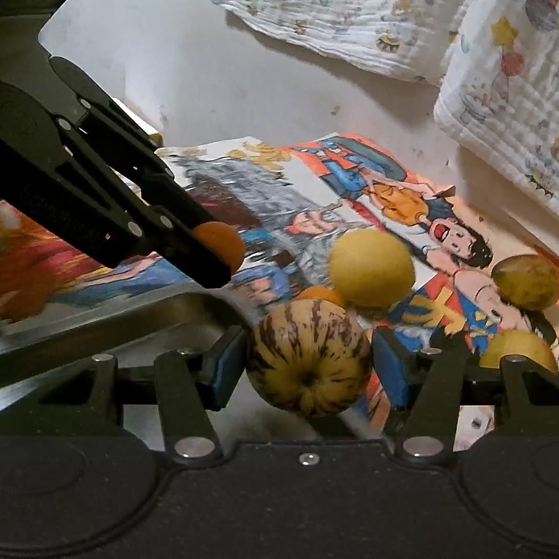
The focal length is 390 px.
- Is the 80 millimetres finger gap wide enough to fit the lemon at (370, 264)?
[A] Yes
[B] No
- [A] Yes
- In the camera image, is the lemon at (370, 264) up or down from the striped melon-like fruit at (309, 355)?
[A] up
[B] down
- [A] up
- The striped melon-like fruit at (309, 355) stays put; to reach it, must the lemon at (370, 264) move farther from the camera or closer to it?
[A] closer
[B] farther
- [A] closer
